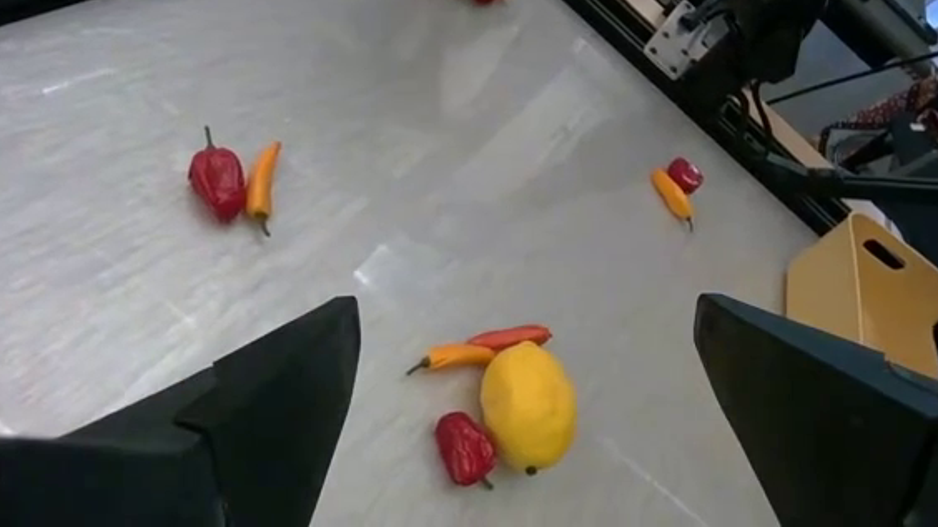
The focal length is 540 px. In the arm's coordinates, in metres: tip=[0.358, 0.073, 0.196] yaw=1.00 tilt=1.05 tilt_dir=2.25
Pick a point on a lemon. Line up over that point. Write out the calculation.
Lemon: at (528, 391)
Spot straight below the gripper: (295, 488)
Gap right in the image ≈ 0.100 m
Gap up in the image ≈ 0.049 m
Image right, in the arm's axes = (cos(yaw), sin(yaw)) = (cos(1.00), sin(1.00)) = (0.540, 0.841)
Image up, in the arm's axes = (-sin(yaw), cos(yaw)) = (-0.841, 0.540)
Move = gap right × image right + gap up × image up = 0.100 × (0.540, 0.841) + 0.049 × (-0.841, 0.540) = (0.013, 0.111) m
New position = tip + move = (0.358, 0.073) + (0.013, 0.111) = (0.371, 0.184) m
Distance to move = √(0.013² + 0.111²) = 0.112 m
Lined up before moving (within 0.02 m)? 0.112 ≥ 0.02, so no
